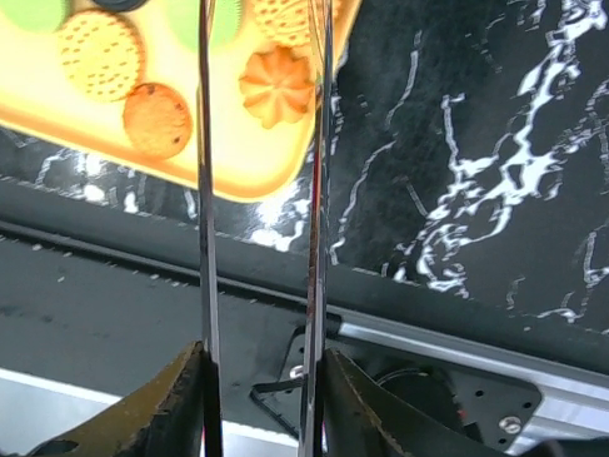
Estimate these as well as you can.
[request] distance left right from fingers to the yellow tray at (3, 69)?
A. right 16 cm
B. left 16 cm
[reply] B
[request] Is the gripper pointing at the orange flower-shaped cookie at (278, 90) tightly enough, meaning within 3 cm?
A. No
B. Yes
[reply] B
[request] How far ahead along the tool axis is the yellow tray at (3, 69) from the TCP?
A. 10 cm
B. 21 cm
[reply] B
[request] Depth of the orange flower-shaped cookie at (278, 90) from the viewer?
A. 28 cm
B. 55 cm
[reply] A
